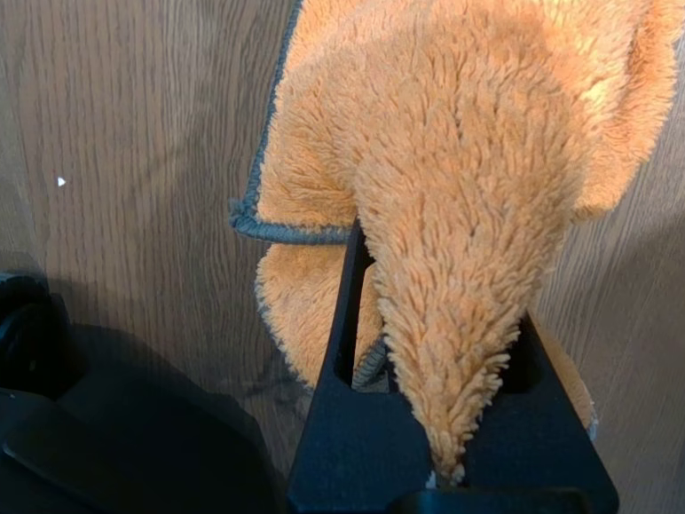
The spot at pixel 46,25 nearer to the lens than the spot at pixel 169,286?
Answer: yes
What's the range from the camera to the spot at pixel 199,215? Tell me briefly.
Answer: Approximately 487 mm.
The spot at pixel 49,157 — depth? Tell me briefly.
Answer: That's 476 mm.
